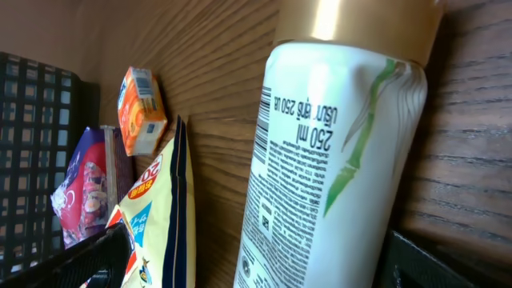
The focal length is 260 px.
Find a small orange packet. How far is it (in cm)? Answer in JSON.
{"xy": [142, 120], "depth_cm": 22.2}
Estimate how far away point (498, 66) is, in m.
0.078
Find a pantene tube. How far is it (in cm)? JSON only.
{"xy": [344, 92], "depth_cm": 6.4}
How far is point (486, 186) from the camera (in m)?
0.079
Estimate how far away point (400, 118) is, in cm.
6.8
